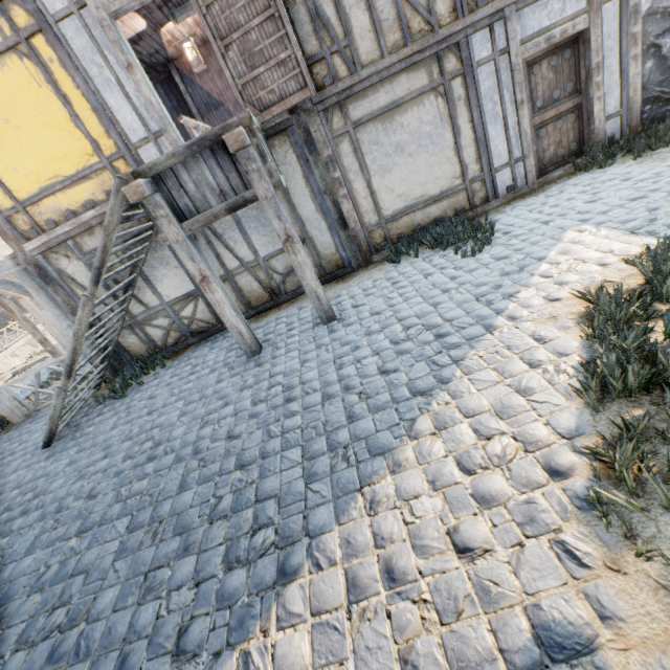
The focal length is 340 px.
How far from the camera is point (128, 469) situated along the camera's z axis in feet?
14.3

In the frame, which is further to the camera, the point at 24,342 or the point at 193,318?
the point at 24,342

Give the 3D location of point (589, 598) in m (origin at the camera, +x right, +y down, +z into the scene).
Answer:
(1.27, 1.31, 1.67)

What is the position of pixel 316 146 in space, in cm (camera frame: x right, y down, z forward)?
(-33, -338, 600)

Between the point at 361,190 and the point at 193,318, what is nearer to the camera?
the point at 361,190

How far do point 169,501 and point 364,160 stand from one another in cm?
610

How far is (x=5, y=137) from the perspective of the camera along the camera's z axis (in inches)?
215

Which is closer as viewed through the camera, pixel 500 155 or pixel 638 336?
pixel 638 336

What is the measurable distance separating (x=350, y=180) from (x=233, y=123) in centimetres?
268

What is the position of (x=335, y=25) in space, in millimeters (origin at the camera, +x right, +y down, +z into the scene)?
(8, -4877, 5281)

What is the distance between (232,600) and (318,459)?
1.20 meters

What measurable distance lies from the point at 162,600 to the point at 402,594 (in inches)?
75.7

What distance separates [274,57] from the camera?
201 inches

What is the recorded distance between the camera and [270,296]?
714 cm

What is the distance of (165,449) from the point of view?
14.3ft

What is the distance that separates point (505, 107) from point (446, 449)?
21.0 feet

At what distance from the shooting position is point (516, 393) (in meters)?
2.86

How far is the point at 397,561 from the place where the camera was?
2162mm

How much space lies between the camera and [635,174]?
5395 mm

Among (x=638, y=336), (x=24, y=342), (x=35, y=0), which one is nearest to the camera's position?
(x=638, y=336)

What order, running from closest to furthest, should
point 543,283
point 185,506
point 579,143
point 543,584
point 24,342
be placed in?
point 543,584 < point 185,506 < point 543,283 < point 579,143 < point 24,342

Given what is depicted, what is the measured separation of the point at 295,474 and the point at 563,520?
207 cm

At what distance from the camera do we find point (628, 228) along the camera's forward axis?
4.21 metres
